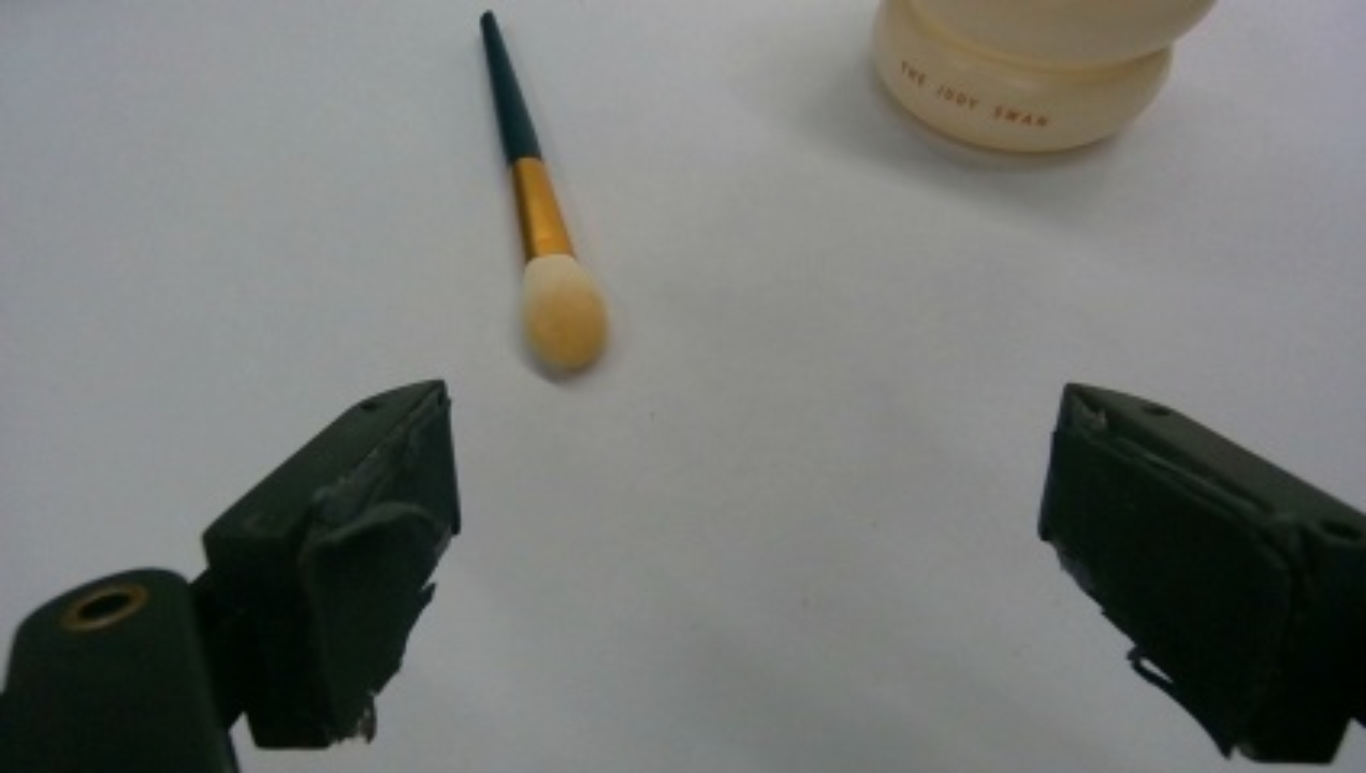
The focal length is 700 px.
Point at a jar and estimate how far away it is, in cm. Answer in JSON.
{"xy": [1035, 72], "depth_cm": 22.1}
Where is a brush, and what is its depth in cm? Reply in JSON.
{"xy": [536, 201], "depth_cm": 22.4}
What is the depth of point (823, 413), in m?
0.19
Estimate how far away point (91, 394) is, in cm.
19.8
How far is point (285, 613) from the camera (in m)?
0.06
